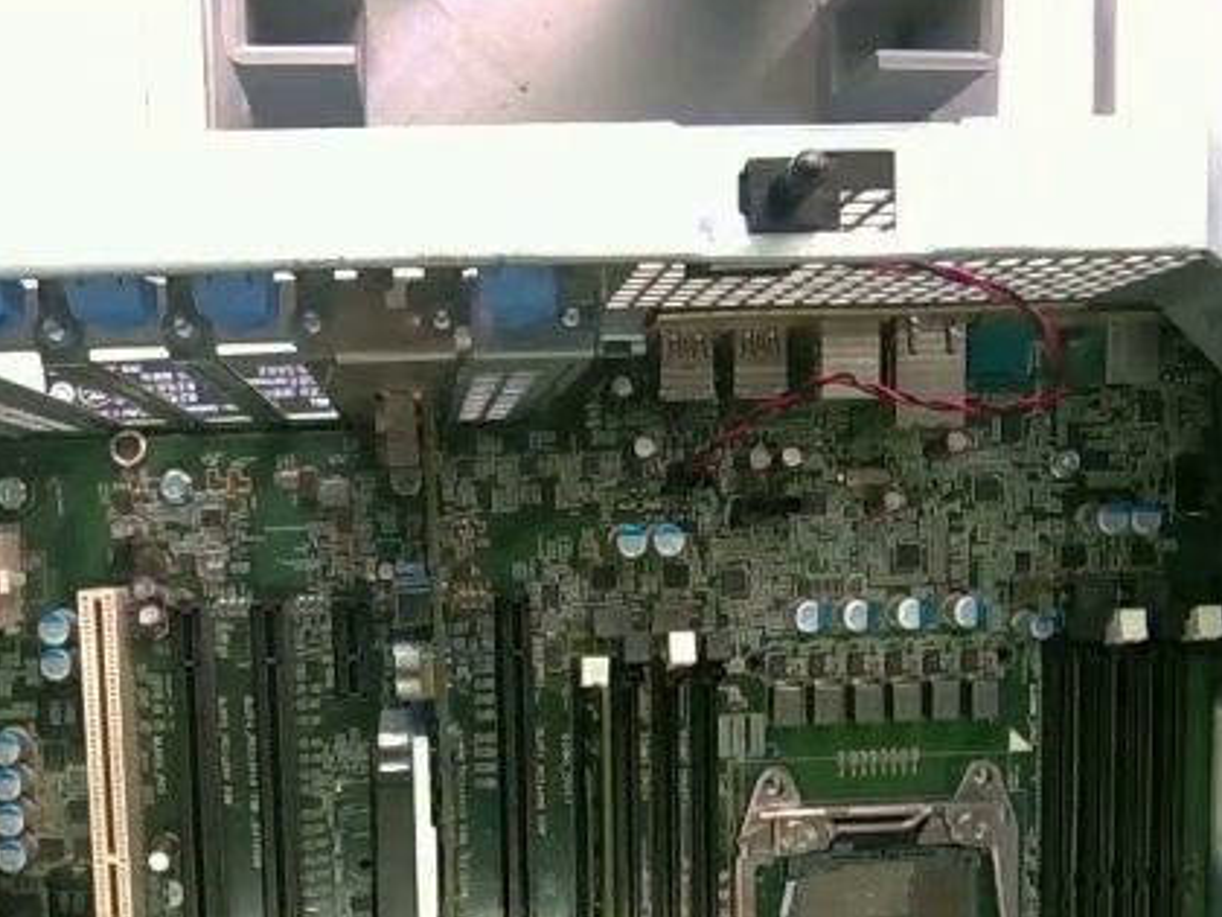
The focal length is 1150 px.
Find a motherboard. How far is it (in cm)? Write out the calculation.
Position in the image: (222, 703)
Edges: (44, 901), (1047, 767)
Span in the image = √((1047 - 44)² + (901 - 767)²) = 1012 px
True span ≈ 26.5 cm
Depth = focal length × true span / span in the image = 1150 × 26.5 / 1012 = 30.1 cm
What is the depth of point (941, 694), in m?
0.30
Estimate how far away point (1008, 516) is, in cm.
29.7
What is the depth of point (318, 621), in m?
0.29
